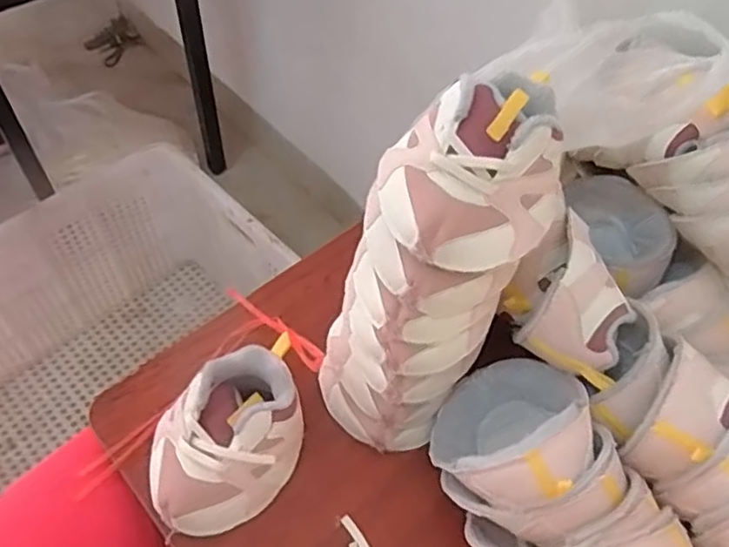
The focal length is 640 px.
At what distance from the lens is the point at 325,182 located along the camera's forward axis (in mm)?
1361

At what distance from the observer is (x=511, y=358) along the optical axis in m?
0.513

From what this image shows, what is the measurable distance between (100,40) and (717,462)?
1.685 meters

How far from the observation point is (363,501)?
483 mm

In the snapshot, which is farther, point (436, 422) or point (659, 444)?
point (436, 422)

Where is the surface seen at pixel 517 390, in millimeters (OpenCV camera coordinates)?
(119, 91, 499)

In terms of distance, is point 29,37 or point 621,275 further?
point 29,37

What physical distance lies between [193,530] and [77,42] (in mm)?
1534

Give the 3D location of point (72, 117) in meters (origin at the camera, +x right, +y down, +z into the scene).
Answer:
(-0.575, -0.308, 1.267)

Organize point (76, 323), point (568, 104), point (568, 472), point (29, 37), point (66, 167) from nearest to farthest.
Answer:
point (568, 472) < point (568, 104) < point (76, 323) < point (66, 167) < point (29, 37)

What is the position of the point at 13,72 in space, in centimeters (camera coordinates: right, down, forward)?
(-72.1, -41.2, 132.2)

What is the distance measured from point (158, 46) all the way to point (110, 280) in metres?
0.803

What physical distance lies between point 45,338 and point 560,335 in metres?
0.952

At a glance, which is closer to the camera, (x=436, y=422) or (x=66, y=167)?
(x=436, y=422)

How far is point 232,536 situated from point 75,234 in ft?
2.282

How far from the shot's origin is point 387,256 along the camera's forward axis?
0.419 metres

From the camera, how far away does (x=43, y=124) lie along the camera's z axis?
51.74 inches

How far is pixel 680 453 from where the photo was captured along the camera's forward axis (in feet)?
1.361

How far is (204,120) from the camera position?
1395mm

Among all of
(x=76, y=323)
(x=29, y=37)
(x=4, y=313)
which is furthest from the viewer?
(x=29, y=37)

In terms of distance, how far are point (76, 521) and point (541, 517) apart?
1.091ft

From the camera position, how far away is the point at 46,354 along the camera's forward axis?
1123 millimetres

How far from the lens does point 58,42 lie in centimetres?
164.0
